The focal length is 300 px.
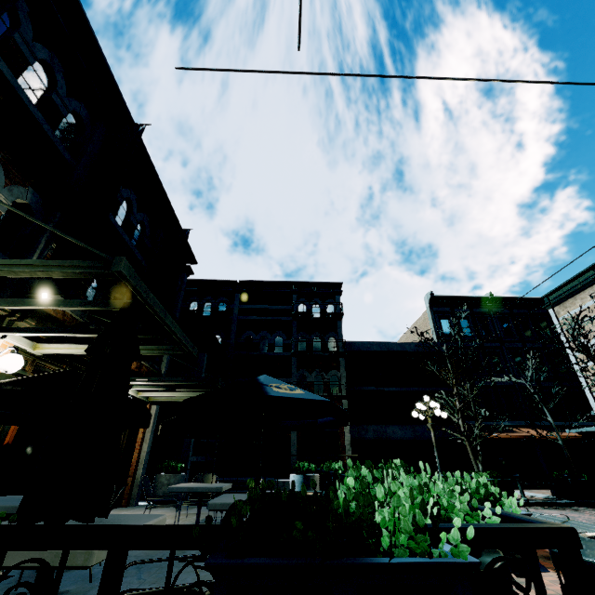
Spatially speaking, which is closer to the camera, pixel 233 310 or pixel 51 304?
pixel 51 304

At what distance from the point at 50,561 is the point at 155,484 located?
34.0 feet

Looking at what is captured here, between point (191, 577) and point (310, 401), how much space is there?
8.59 ft

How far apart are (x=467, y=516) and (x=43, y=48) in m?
9.49

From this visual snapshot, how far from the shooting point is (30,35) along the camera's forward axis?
5.56 m

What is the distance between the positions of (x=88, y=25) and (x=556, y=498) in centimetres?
2092

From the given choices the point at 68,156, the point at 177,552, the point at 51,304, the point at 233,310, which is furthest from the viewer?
the point at 233,310

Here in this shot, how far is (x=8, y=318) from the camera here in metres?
5.02

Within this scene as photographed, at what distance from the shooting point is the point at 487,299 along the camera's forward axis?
24812 mm

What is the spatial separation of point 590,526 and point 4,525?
598 centimetres

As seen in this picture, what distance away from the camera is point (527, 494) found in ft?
44.7

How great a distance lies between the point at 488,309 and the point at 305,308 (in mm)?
15917

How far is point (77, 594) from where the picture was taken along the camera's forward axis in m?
3.24

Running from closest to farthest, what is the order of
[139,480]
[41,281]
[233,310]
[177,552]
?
1. [177,552]
2. [41,281]
3. [139,480]
4. [233,310]

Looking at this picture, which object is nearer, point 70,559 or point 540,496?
point 70,559

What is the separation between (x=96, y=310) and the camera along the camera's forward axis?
764 cm

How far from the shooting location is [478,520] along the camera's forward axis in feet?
5.23

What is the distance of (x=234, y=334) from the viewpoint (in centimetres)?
1934

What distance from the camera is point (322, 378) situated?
17391mm

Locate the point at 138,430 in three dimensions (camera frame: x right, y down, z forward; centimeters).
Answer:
(-544, 458, 1022)

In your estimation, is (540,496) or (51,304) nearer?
(51,304)

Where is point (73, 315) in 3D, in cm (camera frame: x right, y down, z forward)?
(-511, 41, 680)

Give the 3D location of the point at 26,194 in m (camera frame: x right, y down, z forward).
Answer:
(-5.05, -1.92, 5.55)
